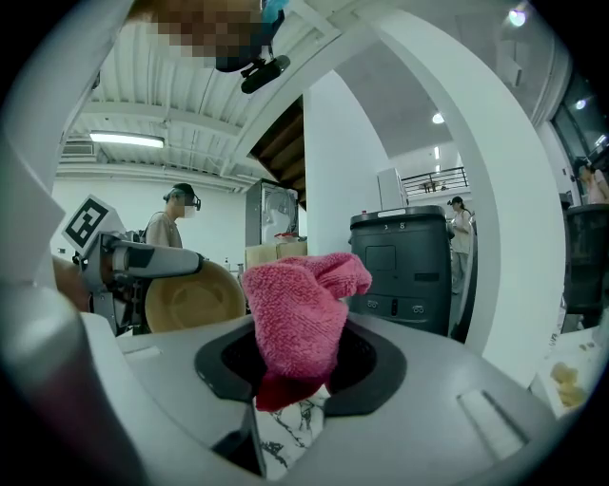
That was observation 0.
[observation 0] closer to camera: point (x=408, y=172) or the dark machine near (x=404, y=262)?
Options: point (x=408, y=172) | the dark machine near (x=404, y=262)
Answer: the dark machine near (x=404, y=262)
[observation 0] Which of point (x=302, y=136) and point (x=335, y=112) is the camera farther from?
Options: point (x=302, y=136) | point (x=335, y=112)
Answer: point (x=302, y=136)
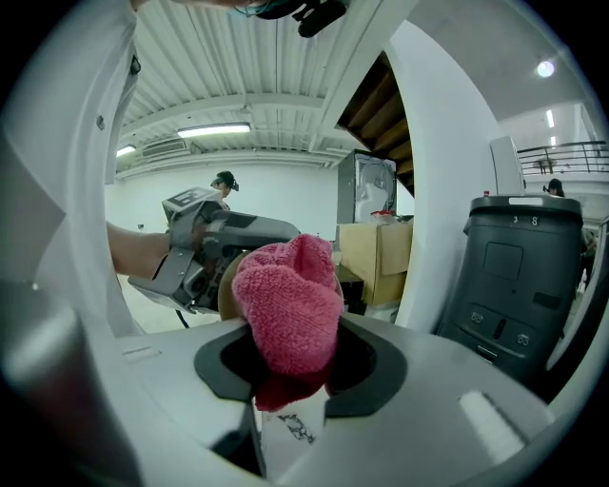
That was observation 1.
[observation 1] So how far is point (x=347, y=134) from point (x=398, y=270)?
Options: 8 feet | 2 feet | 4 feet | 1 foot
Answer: 8 feet
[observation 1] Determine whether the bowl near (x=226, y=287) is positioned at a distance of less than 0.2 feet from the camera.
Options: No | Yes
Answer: No
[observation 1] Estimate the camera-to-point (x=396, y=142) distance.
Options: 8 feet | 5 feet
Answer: 5 feet
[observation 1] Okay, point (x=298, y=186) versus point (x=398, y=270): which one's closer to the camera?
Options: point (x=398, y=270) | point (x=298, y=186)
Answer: point (x=398, y=270)
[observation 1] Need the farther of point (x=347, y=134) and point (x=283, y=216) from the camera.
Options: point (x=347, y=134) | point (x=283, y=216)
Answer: point (x=283, y=216)
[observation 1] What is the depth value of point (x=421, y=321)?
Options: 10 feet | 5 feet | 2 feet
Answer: 2 feet
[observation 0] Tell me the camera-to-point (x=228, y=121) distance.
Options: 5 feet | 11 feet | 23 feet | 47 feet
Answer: 5 feet
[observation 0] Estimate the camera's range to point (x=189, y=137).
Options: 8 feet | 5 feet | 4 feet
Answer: 5 feet
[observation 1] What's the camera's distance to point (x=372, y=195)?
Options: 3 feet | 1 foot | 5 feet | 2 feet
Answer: 5 feet
